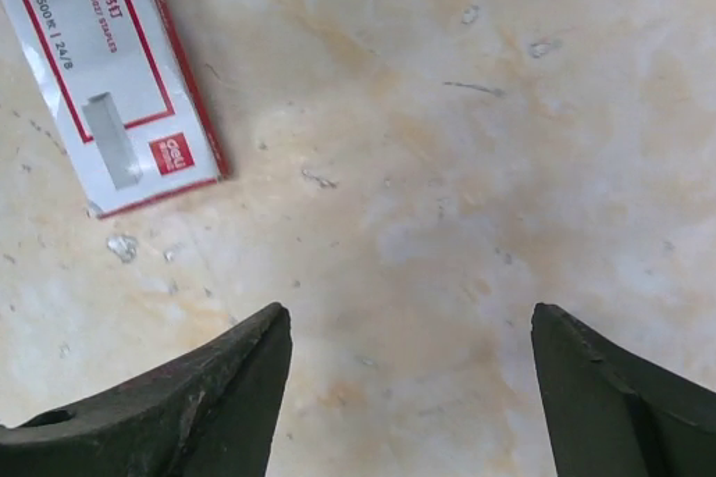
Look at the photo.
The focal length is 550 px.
1. From the tips of the fingers, how far is it to the red-and-white box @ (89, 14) in centimetres?
The gap is 12.0 cm.
